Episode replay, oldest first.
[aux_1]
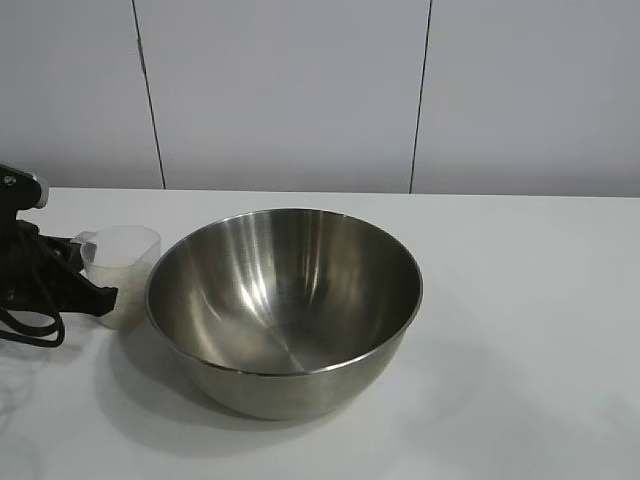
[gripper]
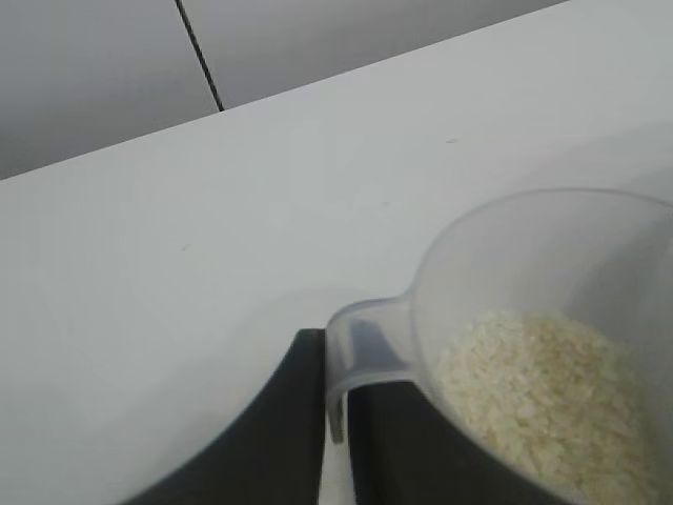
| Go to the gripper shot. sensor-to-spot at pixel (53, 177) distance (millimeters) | 341 |
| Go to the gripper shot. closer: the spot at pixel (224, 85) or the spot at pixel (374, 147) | spot at pixel (374, 147) |
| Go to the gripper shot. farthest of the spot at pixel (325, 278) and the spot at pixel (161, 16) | spot at pixel (161, 16) |
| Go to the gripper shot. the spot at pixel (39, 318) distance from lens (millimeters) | 250 |
